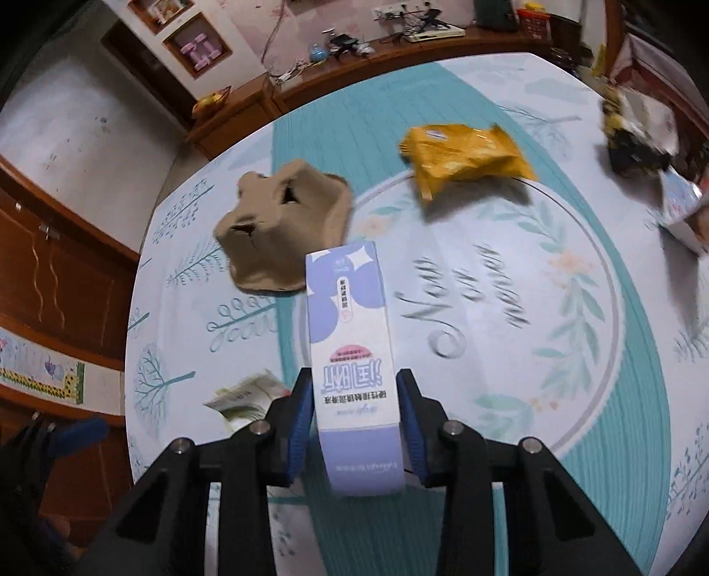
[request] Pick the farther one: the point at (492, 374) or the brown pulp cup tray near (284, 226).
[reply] The brown pulp cup tray near (284, 226).
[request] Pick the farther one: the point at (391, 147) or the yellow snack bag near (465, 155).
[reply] The point at (391, 147).
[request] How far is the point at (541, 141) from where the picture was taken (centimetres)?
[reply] Approx. 14.7 cm.
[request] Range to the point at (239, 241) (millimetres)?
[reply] Approx. 161 mm.
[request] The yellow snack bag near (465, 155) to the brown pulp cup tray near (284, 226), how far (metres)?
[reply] Approx. 0.115 m.
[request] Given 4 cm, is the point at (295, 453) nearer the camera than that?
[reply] No.
